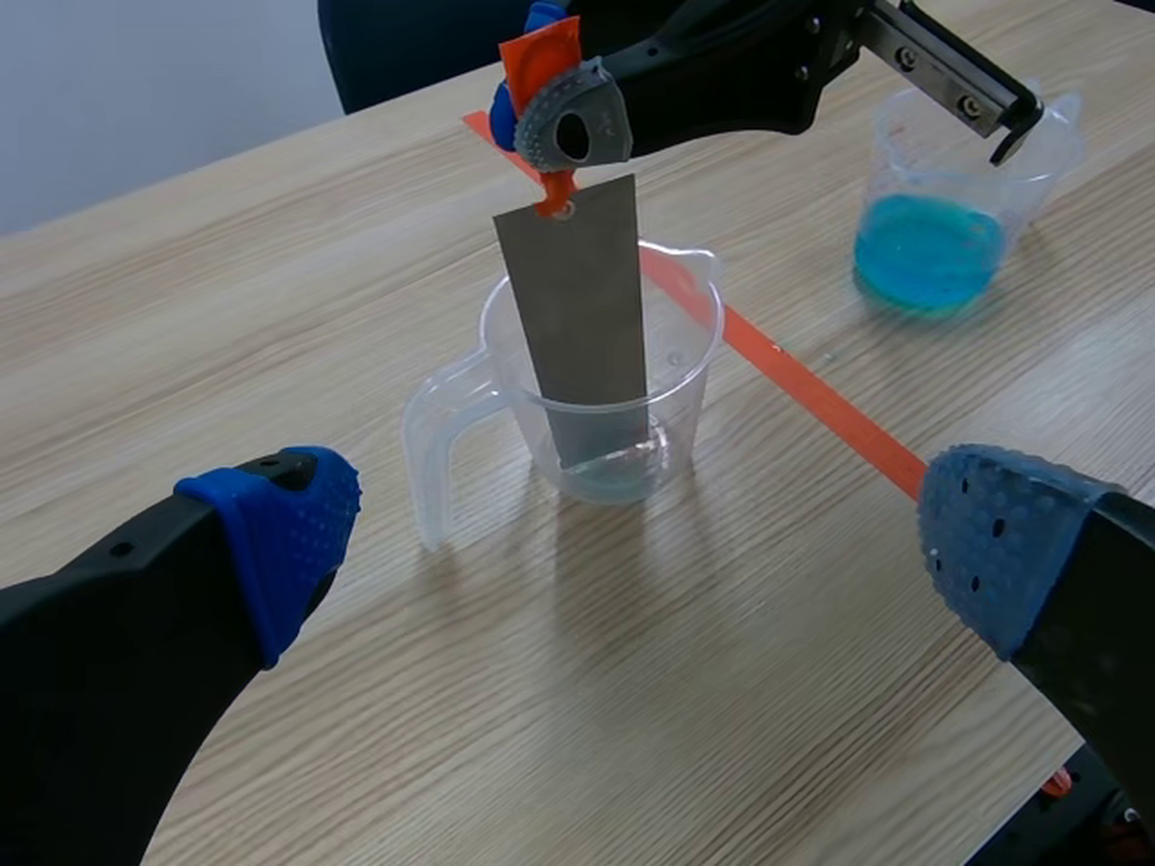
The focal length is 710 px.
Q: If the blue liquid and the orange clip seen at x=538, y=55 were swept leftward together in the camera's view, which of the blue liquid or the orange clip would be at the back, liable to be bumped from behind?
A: The blue liquid
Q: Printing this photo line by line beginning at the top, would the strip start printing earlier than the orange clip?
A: No
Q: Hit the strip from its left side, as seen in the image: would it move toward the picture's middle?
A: No
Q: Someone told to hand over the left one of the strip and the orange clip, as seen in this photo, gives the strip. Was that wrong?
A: Yes
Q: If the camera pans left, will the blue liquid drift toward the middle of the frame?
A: No
